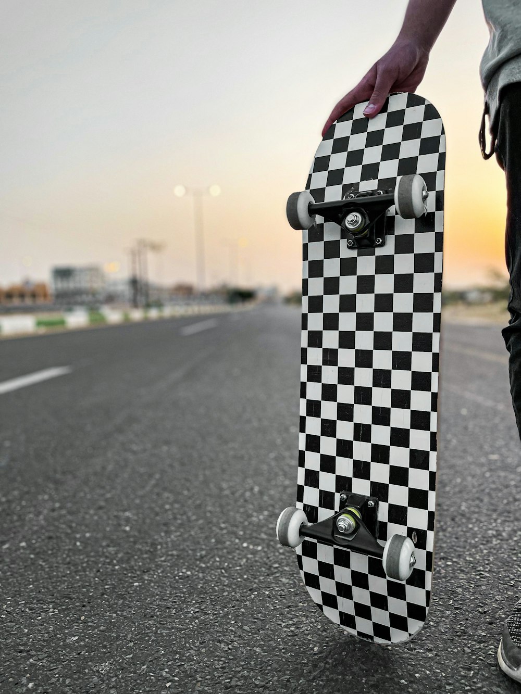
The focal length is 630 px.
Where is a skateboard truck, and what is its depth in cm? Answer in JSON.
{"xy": [350, 533], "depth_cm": 88.3}
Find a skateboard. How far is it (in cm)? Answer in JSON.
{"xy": [368, 368], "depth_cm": 90.9}
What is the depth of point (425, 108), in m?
0.904
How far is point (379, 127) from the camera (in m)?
0.926
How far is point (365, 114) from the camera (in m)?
0.935
